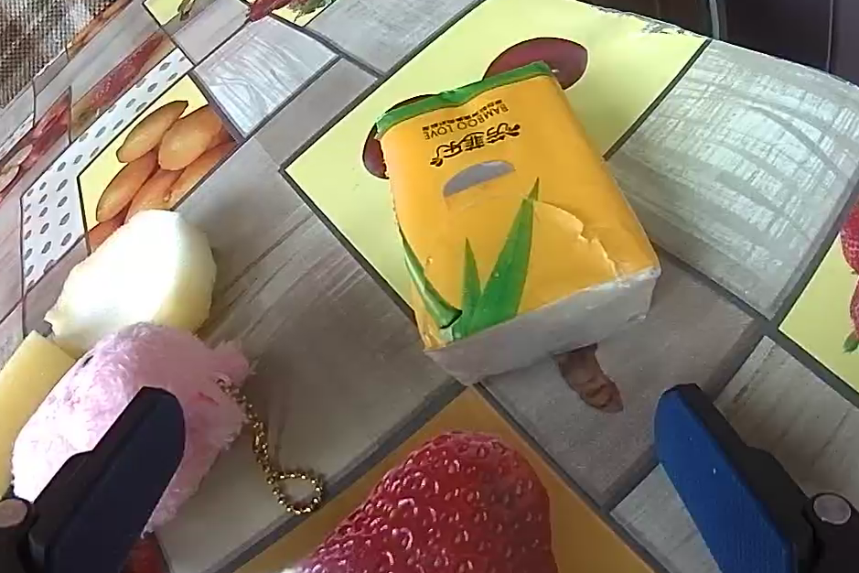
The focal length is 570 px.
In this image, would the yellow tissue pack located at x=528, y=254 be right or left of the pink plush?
Right
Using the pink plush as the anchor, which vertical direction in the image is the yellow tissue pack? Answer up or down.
Up
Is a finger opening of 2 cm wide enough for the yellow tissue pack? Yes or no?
No
